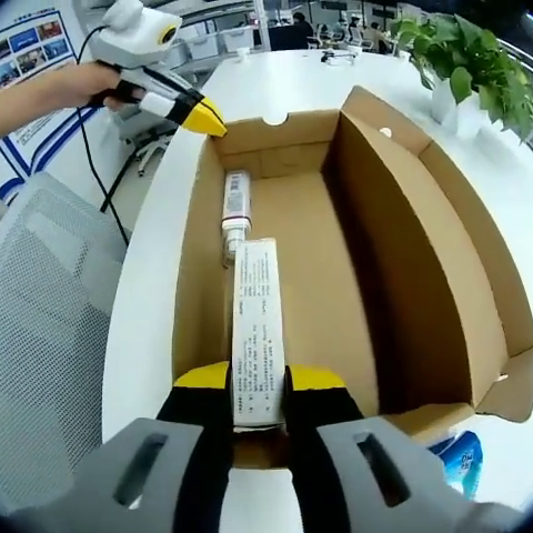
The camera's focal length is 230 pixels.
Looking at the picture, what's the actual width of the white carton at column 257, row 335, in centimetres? Roughly 2.7 cm.
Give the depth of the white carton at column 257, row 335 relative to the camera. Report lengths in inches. Roughly 4.7 in from the viewpoint.
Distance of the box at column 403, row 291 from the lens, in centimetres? I'd estimate 14.8 cm.
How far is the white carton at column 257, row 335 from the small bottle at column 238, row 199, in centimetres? Straight line: 16.0 cm.
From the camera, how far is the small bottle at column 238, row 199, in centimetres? The camera is 23.9 cm from the small bottle at column 238, row 199.
